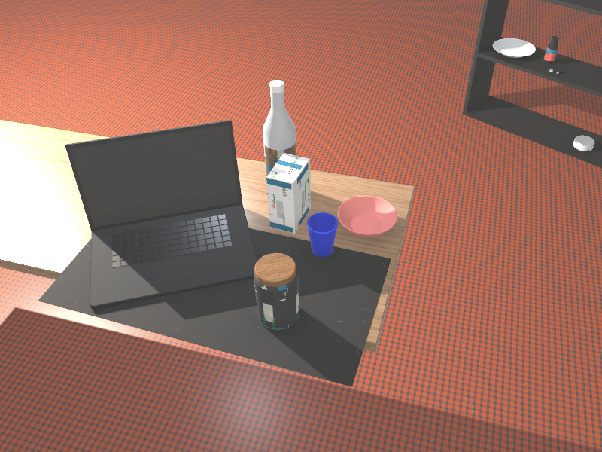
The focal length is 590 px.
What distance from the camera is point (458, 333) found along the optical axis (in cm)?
192.0

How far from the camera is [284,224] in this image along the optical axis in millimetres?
1362

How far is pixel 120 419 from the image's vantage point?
171.5 centimetres

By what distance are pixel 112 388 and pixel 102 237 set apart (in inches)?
25.74

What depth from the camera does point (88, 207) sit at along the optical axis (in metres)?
1.338

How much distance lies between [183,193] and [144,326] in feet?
1.126

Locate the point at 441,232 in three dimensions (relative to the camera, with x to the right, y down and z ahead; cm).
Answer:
(54.4, 2.5, 227.7)

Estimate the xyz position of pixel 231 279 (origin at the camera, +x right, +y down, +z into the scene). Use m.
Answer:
(-0.148, 0.113, 1.250)

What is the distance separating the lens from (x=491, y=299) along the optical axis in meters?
2.023

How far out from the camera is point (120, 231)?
1.368m

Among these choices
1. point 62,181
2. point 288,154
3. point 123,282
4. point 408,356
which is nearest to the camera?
point 123,282

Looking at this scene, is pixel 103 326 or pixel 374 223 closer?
pixel 374 223

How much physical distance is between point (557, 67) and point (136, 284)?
6.982ft

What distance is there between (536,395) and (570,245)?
0.708 metres

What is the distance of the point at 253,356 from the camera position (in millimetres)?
1117

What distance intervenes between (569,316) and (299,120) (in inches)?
60.45

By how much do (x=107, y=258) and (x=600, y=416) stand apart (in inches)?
56.33

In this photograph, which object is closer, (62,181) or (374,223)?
(374,223)

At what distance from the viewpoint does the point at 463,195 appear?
2.439m

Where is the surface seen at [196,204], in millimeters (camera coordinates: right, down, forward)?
(-250, -51, 1399)

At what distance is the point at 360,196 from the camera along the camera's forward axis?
1.408 meters

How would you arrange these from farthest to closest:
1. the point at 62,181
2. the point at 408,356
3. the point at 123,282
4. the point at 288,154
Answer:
the point at 408,356 → the point at 62,181 → the point at 288,154 → the point at 123,282

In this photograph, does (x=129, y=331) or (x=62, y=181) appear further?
(x=129, y=331)
